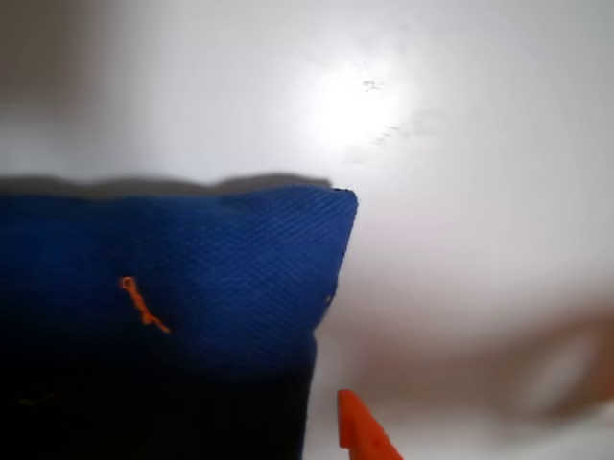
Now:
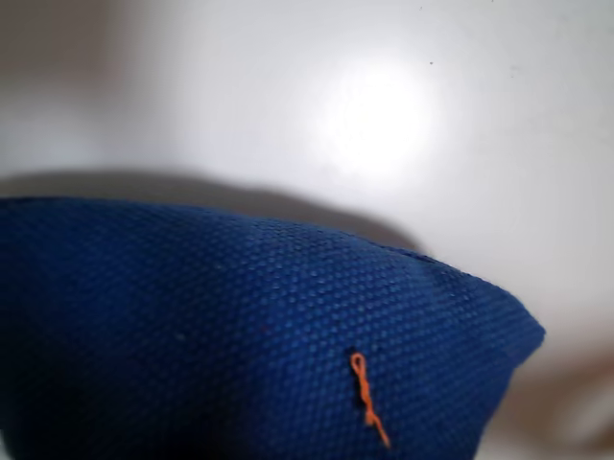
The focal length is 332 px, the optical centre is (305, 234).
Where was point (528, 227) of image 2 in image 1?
[478, 217]
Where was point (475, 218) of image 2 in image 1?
[421, 214]
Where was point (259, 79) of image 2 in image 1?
[186, 116]
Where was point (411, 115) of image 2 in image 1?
[333, 129]
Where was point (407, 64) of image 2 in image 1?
[319, 86]
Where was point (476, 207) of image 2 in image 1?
[419, 203]
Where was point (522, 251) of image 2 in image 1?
[477, 240]
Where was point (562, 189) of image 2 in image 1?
[508, 177]
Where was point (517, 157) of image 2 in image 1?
[451, 154]
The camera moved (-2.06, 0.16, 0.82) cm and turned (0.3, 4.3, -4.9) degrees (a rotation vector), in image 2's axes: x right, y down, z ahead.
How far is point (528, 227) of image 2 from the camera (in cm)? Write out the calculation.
Match in image 1: (478, 217)
Lens distortion: small
Without the rotation = (478, 217) rotated by (-0.3, -4.3, 4.9) degrees = (448, 233)
Shift in x = 448 - 528 = -80 px
Pixels from centre = 448 - 305 = 143 px
Depth = (focal length · move right - pixels from centre · move ahead) / shift = (332 · (-2.06) - 143 · 0.82) / (-80) = (-683.92 - 117.26) / (-80) = -801.18 / (-80) = 10.0 cm
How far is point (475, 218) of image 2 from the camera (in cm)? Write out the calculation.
Match in image 1: (421, 214)
Lens distortion: small
Without the rotation = (421, 214) rotated by (-0.3, -4.3, 4.9) degrees = (395, 225)
Shift in x = 395 - 475 = -80 px
Pixels from centre = 395 - 305 = 90 px
Depth = (focal length · move right - pixels from centre · move ahead) / shift = (332 · (-2.06) - 90 · 0.82) / (-80) = (-683.92 - 73.8) / (-80) = -757.72 / (-80) = 9.5 cm
